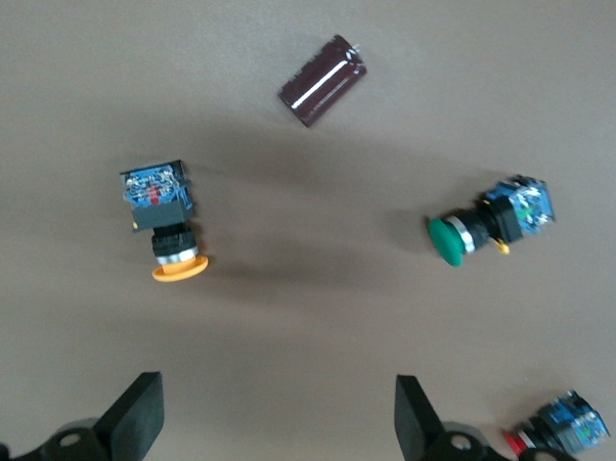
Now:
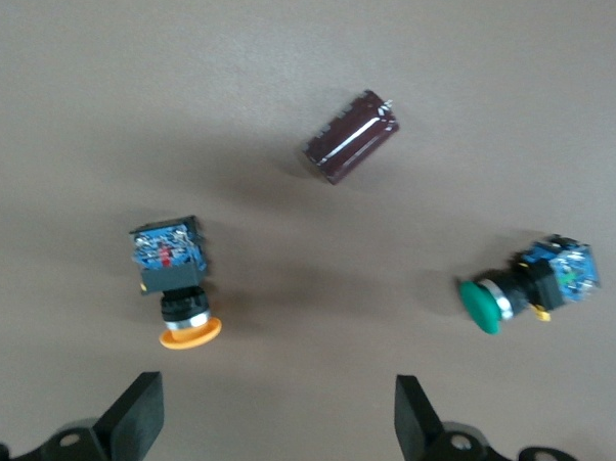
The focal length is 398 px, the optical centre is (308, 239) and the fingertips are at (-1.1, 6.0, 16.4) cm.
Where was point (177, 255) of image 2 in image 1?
[164, 194]
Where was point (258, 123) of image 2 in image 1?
[236, 70]
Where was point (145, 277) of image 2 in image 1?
[136, 215]
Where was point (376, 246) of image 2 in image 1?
[350, 187]
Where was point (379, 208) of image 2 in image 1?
[351, 149]
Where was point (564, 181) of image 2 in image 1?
[524, 122]
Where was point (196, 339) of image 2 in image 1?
[185, 272]
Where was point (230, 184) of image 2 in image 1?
[213, 130]
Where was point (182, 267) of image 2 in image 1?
[169, 205]
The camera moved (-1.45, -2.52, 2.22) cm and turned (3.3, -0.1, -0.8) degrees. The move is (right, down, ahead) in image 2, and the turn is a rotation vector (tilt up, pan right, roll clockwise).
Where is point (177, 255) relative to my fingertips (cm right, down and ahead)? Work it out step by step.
In image 1: (164, 194)
Lens distortion: small
Corrected for the turn = (164, 194) rotated by (-3.3, 0.1, 0.8) degrees = (166, 215)
Disparity in y = 215 − 255 = -40 px
Pixels from centre = 215 − 239 = -24 px
Depth = (focal length × move down − pixels from centre × move ahead) / disparity = (398 × (-2.52) − (-24) × 2.22) / (-40) = (-1002.96 − (-53.28)) / (-40) = -949.68 / (-40) = 23.7 cm
Right of the camera = (x − centre x) × depth / focal length = (177 − 308) × 23.7 / 398 = -7.8 cm
Down from the camera = (y − centre y) × depth / focal length = (255 − 239) × 23.7 / 398 = 1.0 cm
From the fingertips = (right, down, depth) − fingertips = (-7.8, 1.0, 23.7) − (-1.1, 6.0, 16.4) = (-6.7, -5.0, 7.3) cm
Would the fingertips close on that exact spot? no
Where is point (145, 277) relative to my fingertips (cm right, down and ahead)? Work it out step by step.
In image 1: (136, 215)
Lens distortion: small
Corrected for the turn = (136, 215) rotated by (-3.3, 0.1, 0.8) degrees = (137, 236)
Disparity in y = 236 − 277 = -41 px
Pixels from centre = 236 − 239 = -3 px
Depth = (focal length × move down − pixels from centre × move ahead) / disparity = (398 × (-2.52) − (-3) × 2.22) / (-41) = (-1002.96 − (-6.66)) / (-41) = -996.3 / (-41) = 24.3 cm
Right of the camera = (x − centre x) × depth / focal length = (145 − 308) × 24.3 / 398 = -10.0 cm
Down from the camera = (y − centre y) × depth / focal length = (277 − 239) × 24.3 / 398 = 2.3 cm
From the fingertips = (right, down, depth) − fingertips = (-10.0, 2.3, 24.3) − (-1.1, 6.0, 16.4) = (-8.9, -3.7, 7.9) cm
Would the fingertips close on that exact spot? no
